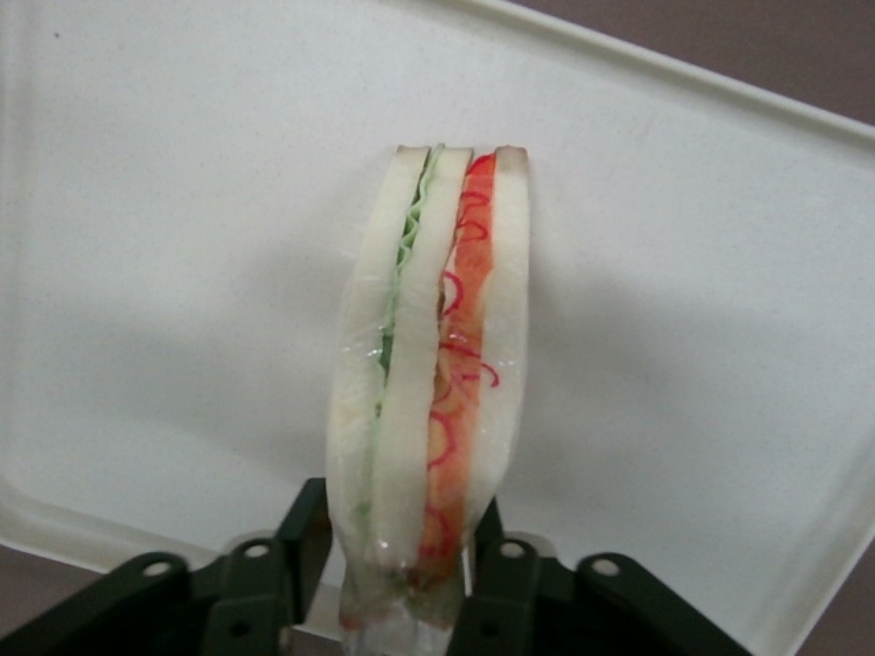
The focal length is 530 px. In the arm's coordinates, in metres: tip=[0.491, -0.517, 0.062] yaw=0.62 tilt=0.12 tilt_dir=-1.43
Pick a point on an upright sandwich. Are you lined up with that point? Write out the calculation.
Upright sandwich: pixel (431, 369)
Going straight down, the gripper lands at: (401, 504)
Gap right in the image ≈ 0.011 m
Gap up in the image ≈ 0.048 m
Image right, in the arm's axes = (cos(yaw), sin(yaw)) = (cos(0.62), sin(0.62)) = (0.814, 0.581)
Image up, in the arm's axes = (-sin(yaw), cos(yaw)) = (-0.581, 0.814)
Move = gap right × image right + gap up × image up = 0.011 × (0.814, 0.581) + 0.048 × (-0.581, 0.814) = (-0.019, 0.045) m
Target = tip + move = (0.491, -0.517) + (-0.019, 0.045) = (0.472, -0.472) m
Length of the move = √((-0.019)² + 0.045²) = 0.049 m
Lined up (within 0.02 m)? 0.049 ≥ 0.02, so no
